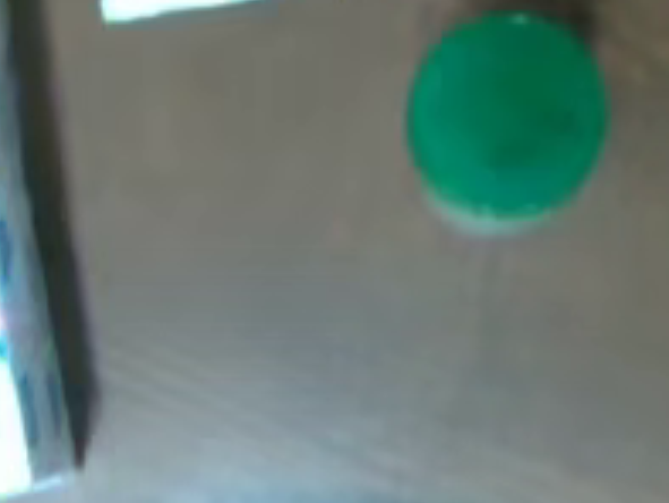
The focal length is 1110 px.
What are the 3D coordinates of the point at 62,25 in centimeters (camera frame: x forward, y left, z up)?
(45.5, 10.3, 8.9)

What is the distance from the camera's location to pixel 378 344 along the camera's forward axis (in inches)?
17.07

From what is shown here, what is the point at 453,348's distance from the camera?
431 mm

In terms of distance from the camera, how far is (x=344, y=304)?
0.436 m

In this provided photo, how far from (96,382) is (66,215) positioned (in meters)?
0.064

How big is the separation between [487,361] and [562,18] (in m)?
0.141

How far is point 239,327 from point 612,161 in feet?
0.522

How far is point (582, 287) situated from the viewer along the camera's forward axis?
1.403 ft

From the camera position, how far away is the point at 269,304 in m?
0.439

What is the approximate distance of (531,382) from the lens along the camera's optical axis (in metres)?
0.427

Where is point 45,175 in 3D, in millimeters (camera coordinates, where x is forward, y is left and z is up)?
(450, 107, 30)

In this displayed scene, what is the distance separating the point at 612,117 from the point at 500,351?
0.104 m

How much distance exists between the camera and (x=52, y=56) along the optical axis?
45.4 centimetres

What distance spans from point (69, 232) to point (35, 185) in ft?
0.074

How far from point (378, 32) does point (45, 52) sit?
0.129 m

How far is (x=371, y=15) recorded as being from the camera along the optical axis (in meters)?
0.444

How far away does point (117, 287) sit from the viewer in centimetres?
44.5

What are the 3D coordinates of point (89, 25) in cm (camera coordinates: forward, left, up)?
(45.3, 9.3, 8.9)
